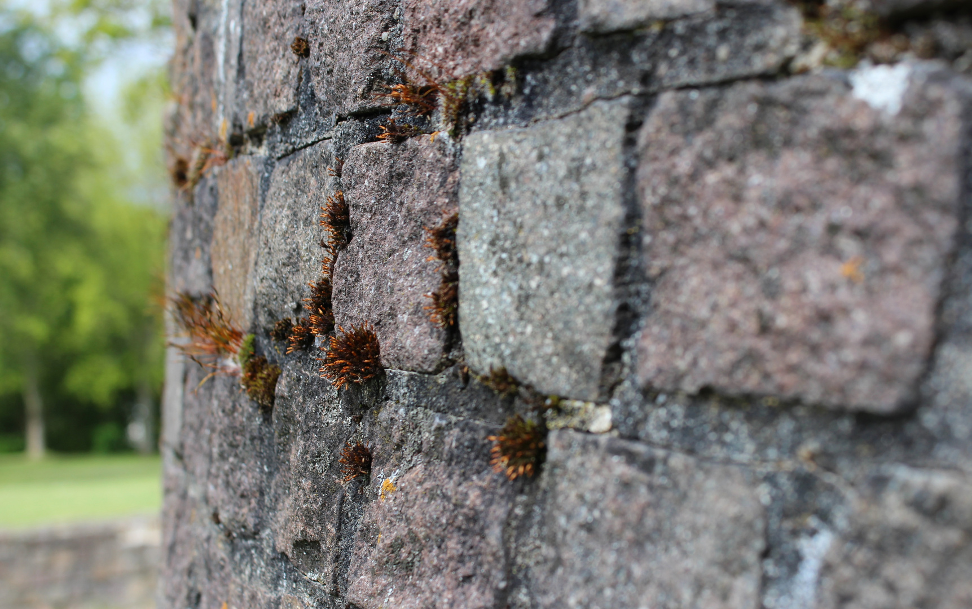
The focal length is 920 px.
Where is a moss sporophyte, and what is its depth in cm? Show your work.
Location: (352, 357)
Edge pixels: (329, 380), (373, 329)
Apparent size = sqrt((373 - 329)^2 + (380 - 329)^2) = 67 px
Real size: about 4.3 cm
Distance = focal length * real size / apparent size = 920 * 4.3 / 67 = 59.0 cm
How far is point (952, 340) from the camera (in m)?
0.361
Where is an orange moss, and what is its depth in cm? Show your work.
Location: (205, 327)
Edge pixels: (179, 292), (227, 356)
Apparent size = sqrt((227 - 179)^2 + (356 - 292)^2) = 80 px
Real size: about 7.2 cm
Distance = focal length * real size / apparent size = 920 * 7.2 / 80 = 82.8 cm
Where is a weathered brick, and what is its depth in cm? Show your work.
Location: (542, 248)
Edge pixels: (531, 383), (554, 120)
Apparent size = sqrt((554 - 531)^2 + (383 - 120)^2) = 264 px
Real size: about 13.6 cm
Distance = focal length * real size / apparent size = 920 * 13.6 / 264 = 47.4 cm
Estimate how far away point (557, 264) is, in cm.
47.0
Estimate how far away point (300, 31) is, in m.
0.663
